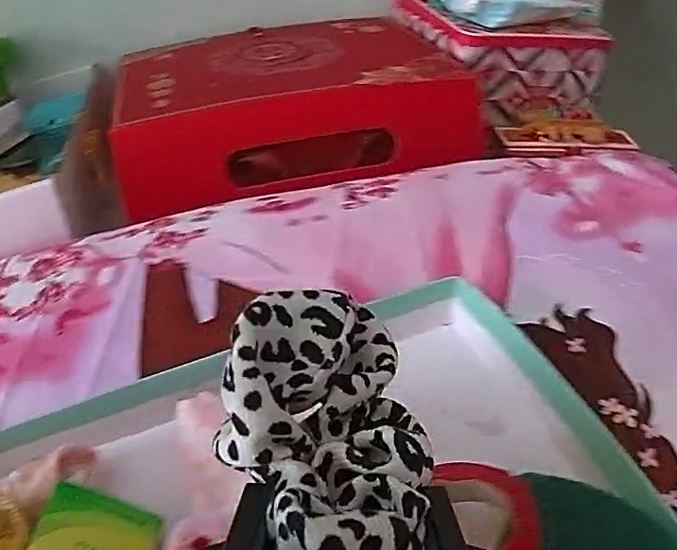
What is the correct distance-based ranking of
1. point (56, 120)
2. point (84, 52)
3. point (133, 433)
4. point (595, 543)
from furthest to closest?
point (84, 52) > point (56, 120) > point (133, 433) > point (595, 543)

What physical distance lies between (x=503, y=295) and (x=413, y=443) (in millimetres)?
221

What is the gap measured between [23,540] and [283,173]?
37.6cm

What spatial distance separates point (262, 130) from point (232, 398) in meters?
0.396

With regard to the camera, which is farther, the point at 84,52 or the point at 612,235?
the point at 84,52

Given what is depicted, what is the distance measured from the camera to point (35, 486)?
21.0 centimetres

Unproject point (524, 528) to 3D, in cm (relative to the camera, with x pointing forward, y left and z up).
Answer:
(16.7, -6.0, -8.0)

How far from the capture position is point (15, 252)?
1.356 ft

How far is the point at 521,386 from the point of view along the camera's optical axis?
263 millimetres

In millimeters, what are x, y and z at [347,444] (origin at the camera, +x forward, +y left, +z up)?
(119, -2, -36)

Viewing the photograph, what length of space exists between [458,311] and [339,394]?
185 mm

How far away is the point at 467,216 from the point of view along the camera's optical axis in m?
0.385

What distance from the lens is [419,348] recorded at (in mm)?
295

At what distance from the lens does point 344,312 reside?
5.27 inches

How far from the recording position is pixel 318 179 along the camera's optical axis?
19.87 inches

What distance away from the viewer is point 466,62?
0.559 m

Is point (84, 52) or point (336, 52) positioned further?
point (84, 52)

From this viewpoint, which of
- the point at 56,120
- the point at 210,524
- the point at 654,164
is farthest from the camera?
the point at 56,120

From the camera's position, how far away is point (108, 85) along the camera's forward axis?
0.654 metres

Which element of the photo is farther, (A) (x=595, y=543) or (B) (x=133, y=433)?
(B) (x=133, y=433)

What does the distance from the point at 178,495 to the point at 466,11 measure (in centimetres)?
52.4

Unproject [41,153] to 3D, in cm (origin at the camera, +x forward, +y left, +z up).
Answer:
(54.9, 31.1, 13.6)

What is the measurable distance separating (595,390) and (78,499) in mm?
240
